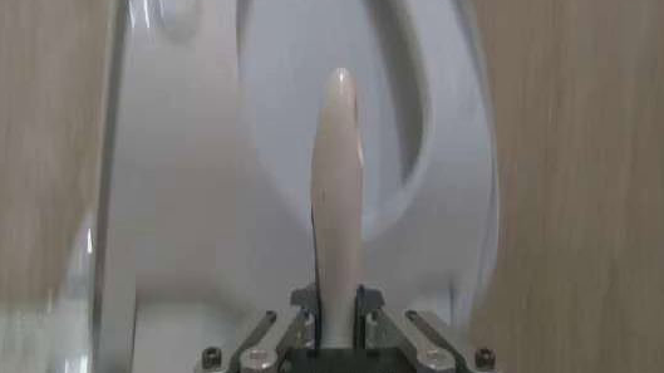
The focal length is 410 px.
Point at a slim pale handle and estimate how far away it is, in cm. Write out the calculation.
Position in the image: (337, 207)
Endpoints: (311, 208), (361, 209)
Size in pixels = √((361 - 311)² + (209 - 208)²) = 50 px
Physical size ≈ 2.0 cm
Depth = focal length · physical size / size in pixels = 410 · 2.0 / 50 = 16.4 cm
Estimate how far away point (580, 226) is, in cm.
65.8
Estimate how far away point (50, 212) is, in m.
0.51
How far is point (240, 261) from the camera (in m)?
0.30
